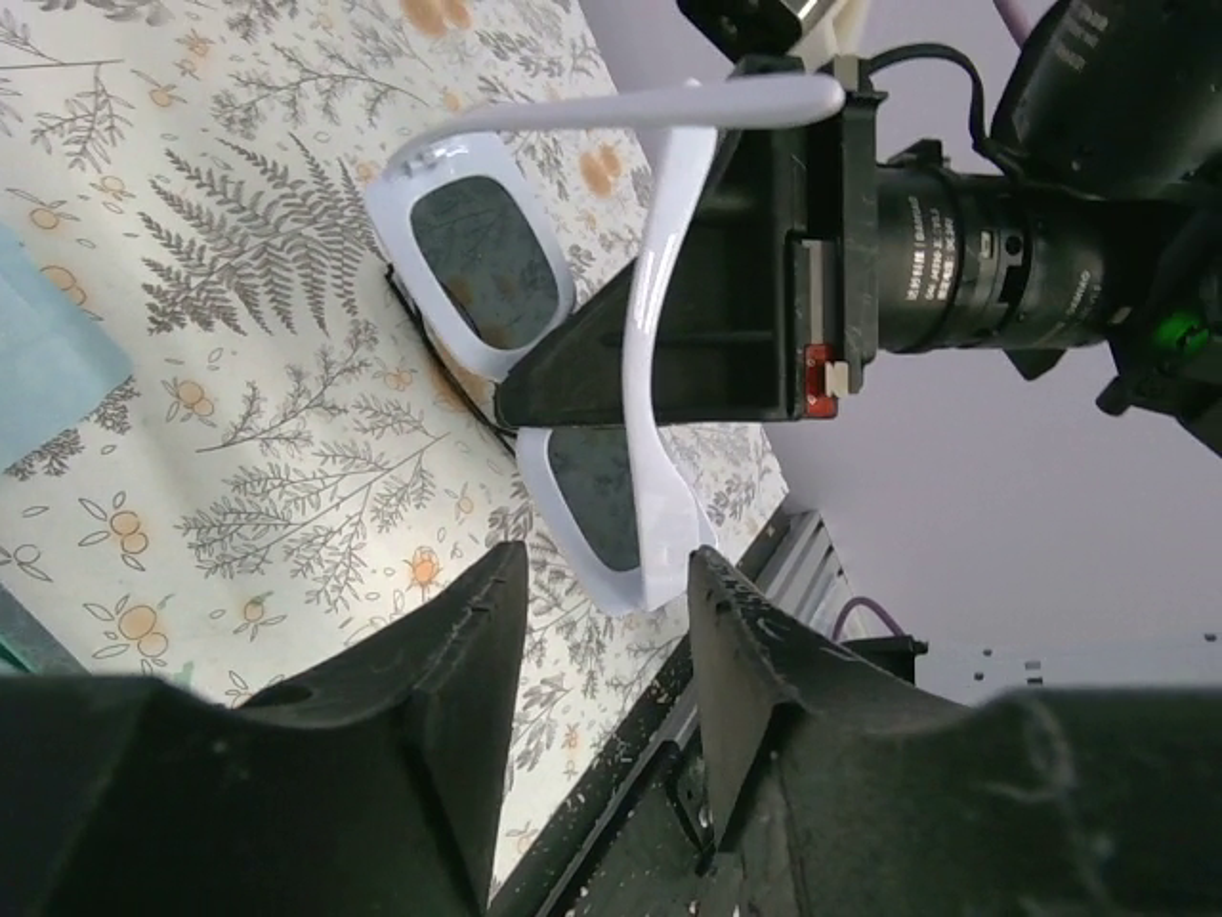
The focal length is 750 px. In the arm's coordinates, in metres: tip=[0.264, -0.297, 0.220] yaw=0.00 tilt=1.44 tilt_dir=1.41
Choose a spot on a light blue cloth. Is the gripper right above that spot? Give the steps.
Light blue cloth: at (62, 363)
Going straight down, the gripper lands at: (155, 689)
Offset right in the image ~ -0.065 m
Offset up in the image ~ 0.105 m
Image right, in the arm's axes = (cos(yaw), sin(yaw)) = (cos(0.00), sin(0.00)) = (1.000, 0.000)
Image up, in the arm's axes = (-sin(yaw), cos(yaw)) = (0.000, 1.000)
Move = offset right * image right + offset up * image up = -0.065 * (1.000, 0.000) + 0.105 * (0.000, 1.000) = (-0.065, 0.105) m
New position = tip + move = (0.264, -0.297) + (-0.065, 0.105) = (0.199, -0.192) m
Distance to move = sqrt((-0.065)**2 + 0.105**2) = 0.123 m
Lined up (within 0.02 m)? 0.123 >= 0.02, so no
